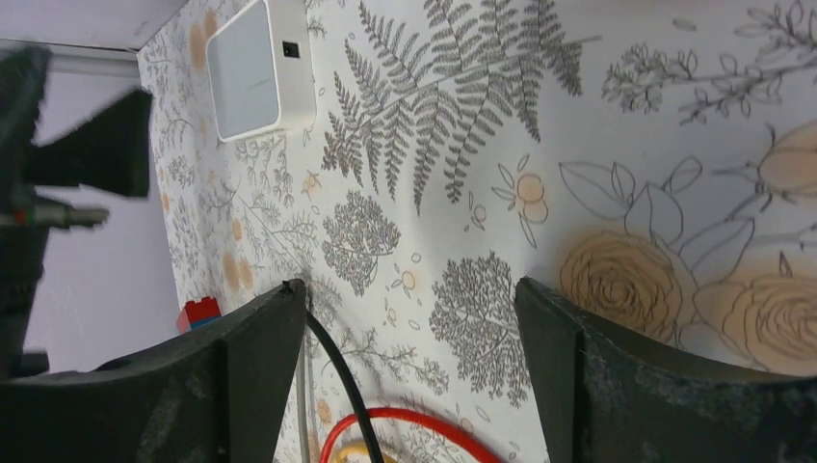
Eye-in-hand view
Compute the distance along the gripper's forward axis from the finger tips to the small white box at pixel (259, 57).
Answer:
14.4 cm
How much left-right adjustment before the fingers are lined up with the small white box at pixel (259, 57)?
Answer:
8.5 cm left
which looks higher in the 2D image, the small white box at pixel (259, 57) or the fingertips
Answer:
the small white box at pixel (259, 57)
